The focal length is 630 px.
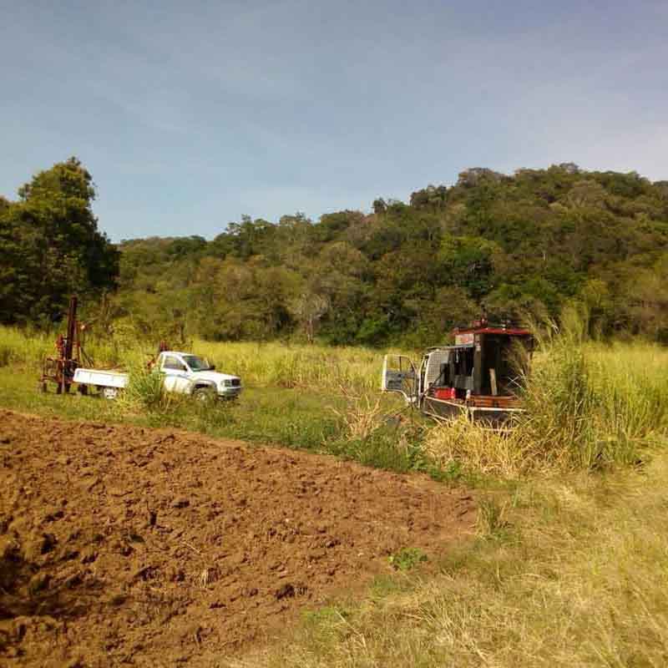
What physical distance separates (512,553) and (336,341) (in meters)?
40.1

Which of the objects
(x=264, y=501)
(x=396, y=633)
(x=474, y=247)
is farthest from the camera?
(x=474, y=247)

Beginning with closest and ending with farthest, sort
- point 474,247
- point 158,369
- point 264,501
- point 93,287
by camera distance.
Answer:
point 264,501, point 158,369, point 93,287, point 474,247

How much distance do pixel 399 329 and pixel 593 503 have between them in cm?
3693

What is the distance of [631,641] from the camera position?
3268 millimetres

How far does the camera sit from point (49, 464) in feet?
21.9

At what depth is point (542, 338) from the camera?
30.8 ft

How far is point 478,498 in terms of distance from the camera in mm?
7531

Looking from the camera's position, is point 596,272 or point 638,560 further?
point 596,272

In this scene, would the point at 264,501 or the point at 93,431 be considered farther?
the point at 93,431

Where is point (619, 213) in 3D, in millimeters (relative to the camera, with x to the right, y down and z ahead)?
(25352, -10696, 56250)

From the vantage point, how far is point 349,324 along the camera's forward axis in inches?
1801

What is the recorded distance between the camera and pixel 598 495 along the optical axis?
267 inches

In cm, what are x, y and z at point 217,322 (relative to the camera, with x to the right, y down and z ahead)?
(-827, -80, 4506)

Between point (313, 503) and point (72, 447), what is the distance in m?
3.06

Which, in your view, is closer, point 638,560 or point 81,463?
point 638,560

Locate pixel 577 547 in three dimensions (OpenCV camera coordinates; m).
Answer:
(1.99, 1.74, 5.18)

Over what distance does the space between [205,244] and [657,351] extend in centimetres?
7293

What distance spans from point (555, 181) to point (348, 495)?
236ft

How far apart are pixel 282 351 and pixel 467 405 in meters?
15.8

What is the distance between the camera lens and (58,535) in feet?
16.5

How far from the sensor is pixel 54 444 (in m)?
7.67

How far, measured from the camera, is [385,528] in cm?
634
